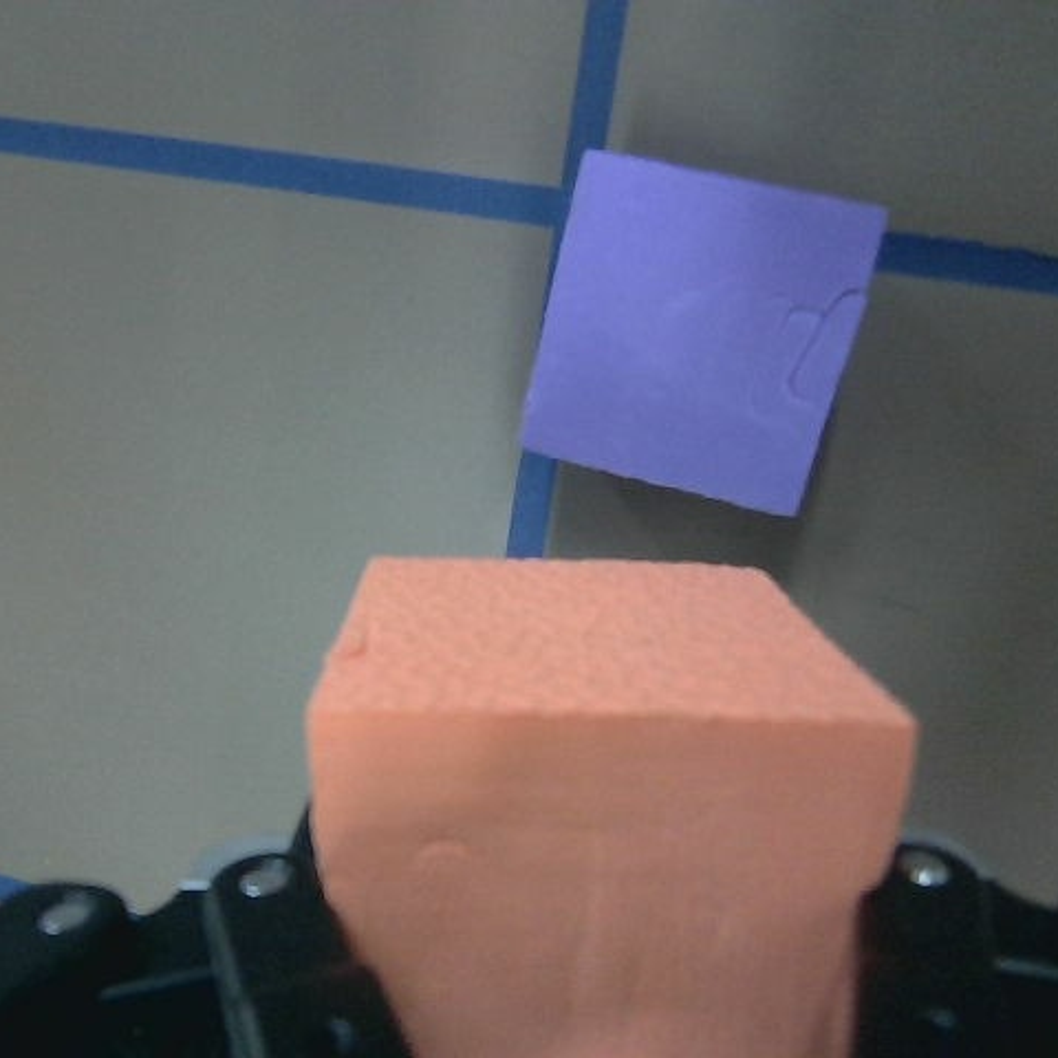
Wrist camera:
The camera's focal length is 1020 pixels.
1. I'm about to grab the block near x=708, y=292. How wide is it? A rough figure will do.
6 cm
